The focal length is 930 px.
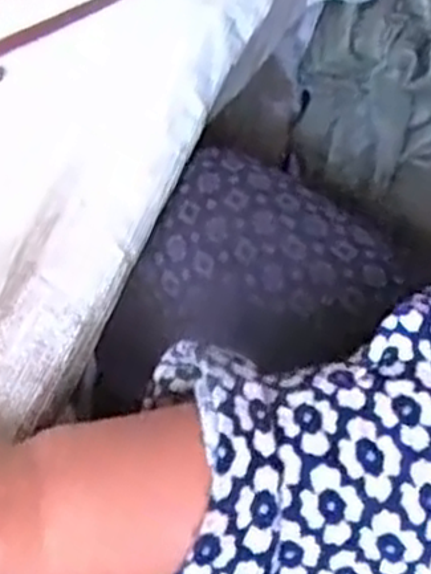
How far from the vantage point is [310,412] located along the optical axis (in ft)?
1.10

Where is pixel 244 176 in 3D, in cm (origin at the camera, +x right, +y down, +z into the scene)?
(1.4, -5.3, 45.5)

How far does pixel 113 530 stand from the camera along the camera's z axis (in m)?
0.34

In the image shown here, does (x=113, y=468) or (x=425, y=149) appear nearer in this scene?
(x=113, y=468)

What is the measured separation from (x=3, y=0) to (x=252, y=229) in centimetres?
19.4

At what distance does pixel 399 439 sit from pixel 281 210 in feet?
0.50

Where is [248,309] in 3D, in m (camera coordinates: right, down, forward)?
(0.015, 0.010, 0.448)

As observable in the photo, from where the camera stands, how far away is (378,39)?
29.95 inches

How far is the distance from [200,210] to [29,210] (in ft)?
0.27

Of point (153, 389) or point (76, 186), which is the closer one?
point (153, 389)

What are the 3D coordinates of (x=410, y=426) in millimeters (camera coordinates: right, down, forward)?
(64, 45, 332)

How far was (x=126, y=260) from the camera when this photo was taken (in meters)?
0.42

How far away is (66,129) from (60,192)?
0.04m

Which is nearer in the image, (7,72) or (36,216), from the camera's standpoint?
(36,216)

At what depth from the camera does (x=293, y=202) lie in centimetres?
45.6

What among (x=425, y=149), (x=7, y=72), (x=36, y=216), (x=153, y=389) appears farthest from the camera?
(x=425, y=149)

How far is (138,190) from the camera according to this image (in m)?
0.43

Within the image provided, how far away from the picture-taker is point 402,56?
0.75 meters

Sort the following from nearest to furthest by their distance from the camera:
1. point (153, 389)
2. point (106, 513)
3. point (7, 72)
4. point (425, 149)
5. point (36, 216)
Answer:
point (106, 513) → point (153, 389) → point (36, 216) → point (7, 72) → point (425, 149)

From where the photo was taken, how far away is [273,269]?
444mm

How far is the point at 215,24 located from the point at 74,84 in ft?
0.27

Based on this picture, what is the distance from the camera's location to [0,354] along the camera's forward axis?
1.277 feet

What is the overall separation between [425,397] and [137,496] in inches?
4.20
